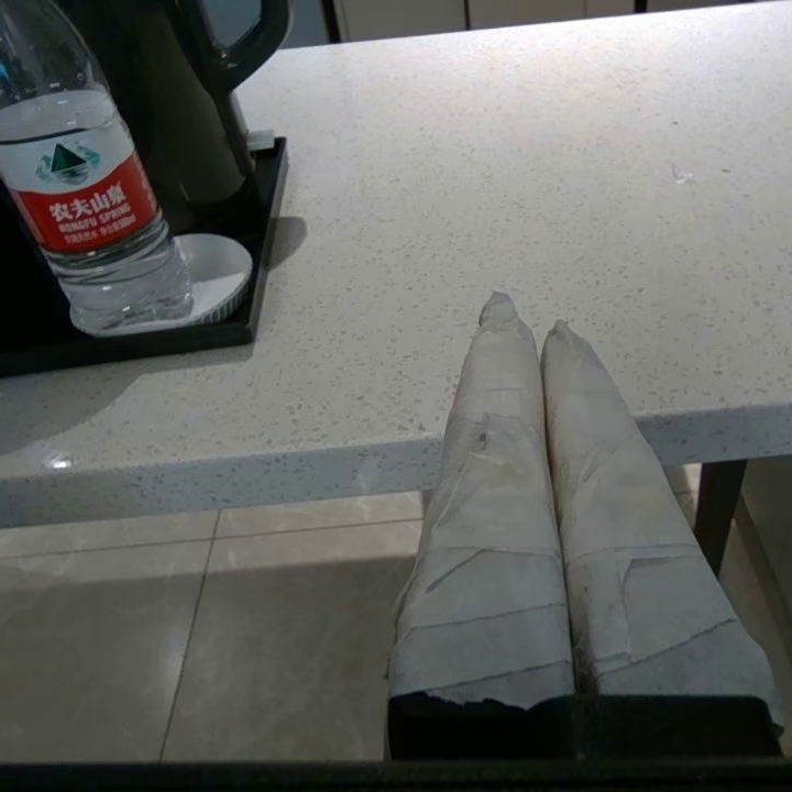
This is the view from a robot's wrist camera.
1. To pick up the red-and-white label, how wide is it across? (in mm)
60 mm
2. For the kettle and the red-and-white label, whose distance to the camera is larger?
the kettle
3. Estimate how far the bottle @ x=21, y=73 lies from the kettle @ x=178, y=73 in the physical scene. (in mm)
118 mm
